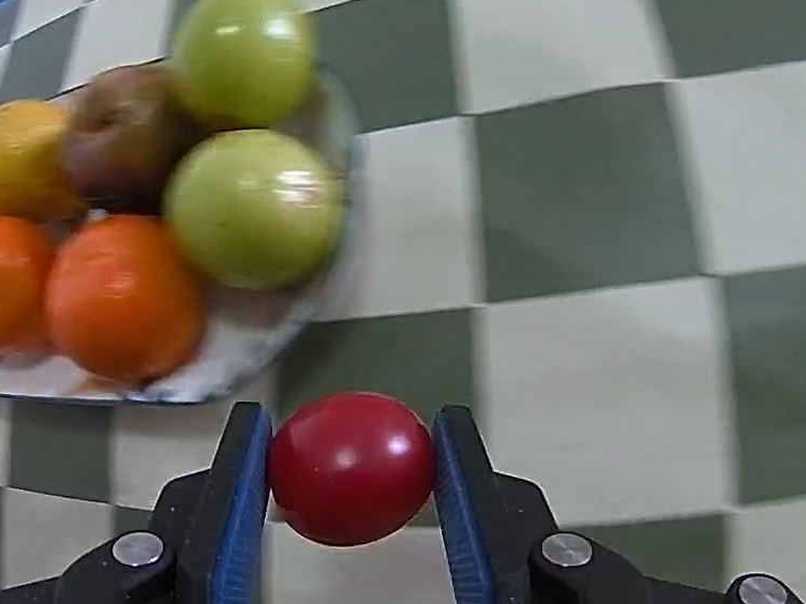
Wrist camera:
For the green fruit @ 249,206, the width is 61 millimetres.
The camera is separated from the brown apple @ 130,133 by 234 millimetres.
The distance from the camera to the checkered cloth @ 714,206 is 197 millimetres.
